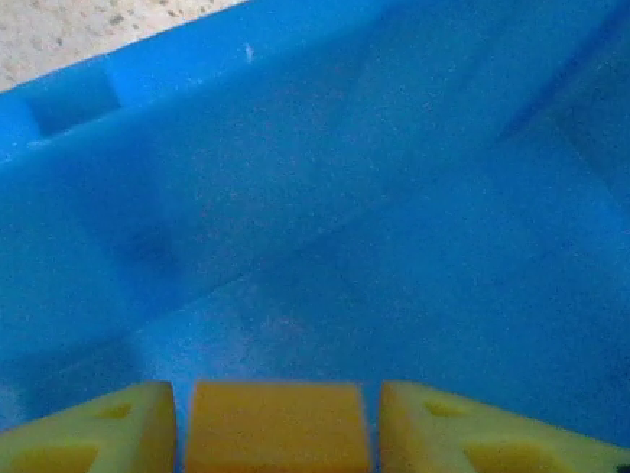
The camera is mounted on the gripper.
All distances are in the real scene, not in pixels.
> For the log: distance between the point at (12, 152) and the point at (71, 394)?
11.1 cm
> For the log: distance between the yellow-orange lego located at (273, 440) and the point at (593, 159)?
16.7 cm
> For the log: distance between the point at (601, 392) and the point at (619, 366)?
1.1 cm
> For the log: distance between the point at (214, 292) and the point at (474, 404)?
10.7 cm
